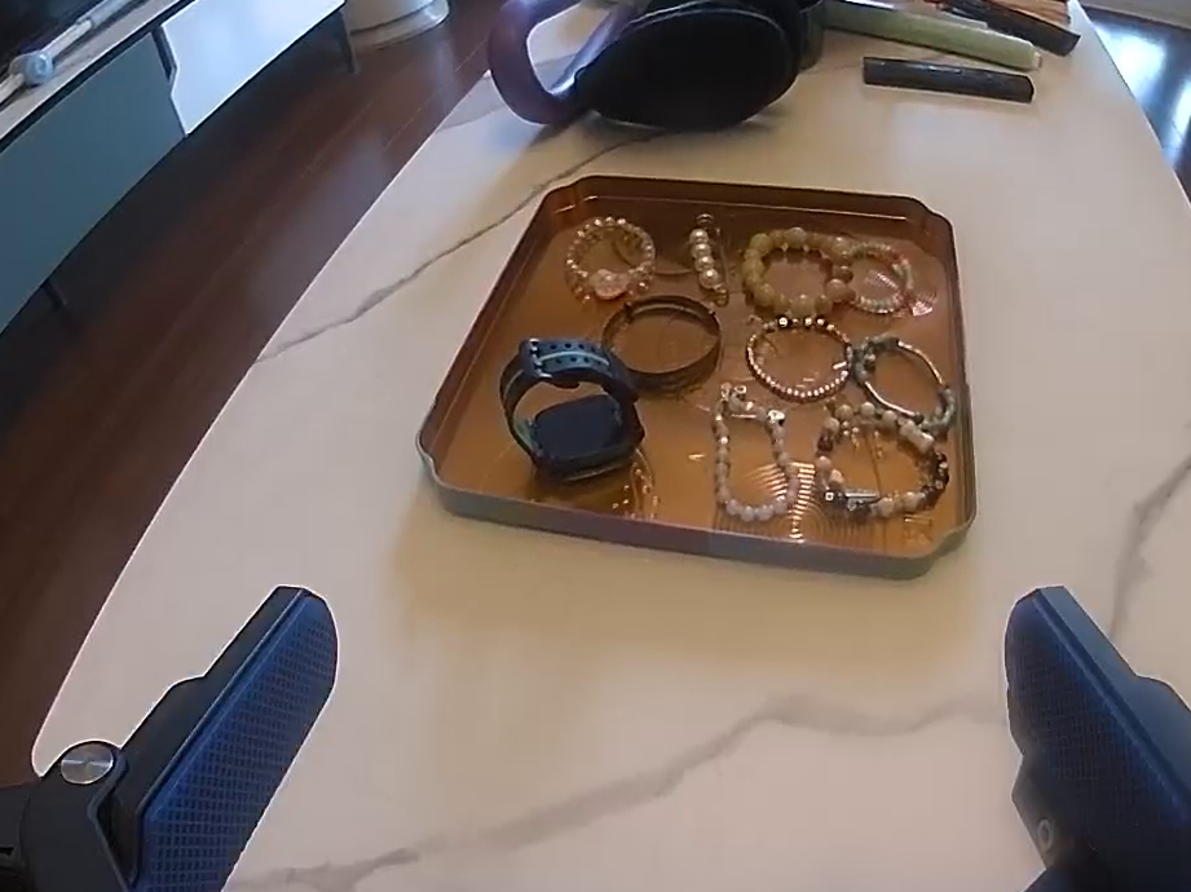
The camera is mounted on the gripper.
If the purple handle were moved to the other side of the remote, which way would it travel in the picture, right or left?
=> right
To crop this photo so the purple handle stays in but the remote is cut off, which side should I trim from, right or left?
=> right
